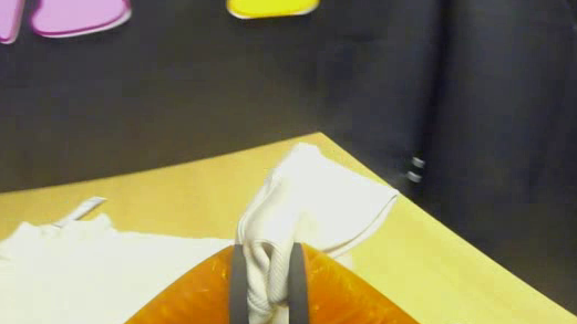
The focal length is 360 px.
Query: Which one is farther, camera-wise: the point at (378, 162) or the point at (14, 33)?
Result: The point at (378, 162).
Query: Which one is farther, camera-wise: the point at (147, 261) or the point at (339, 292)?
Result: The point at (147, 261).
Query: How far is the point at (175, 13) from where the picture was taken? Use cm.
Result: 47.0cm.
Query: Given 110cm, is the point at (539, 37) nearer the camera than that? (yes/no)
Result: Yes.
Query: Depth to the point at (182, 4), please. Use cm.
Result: 46.4cm.
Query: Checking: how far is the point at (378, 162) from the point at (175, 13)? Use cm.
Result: 60.4cm.
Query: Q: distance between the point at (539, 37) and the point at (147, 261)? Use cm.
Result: 74.0cm.
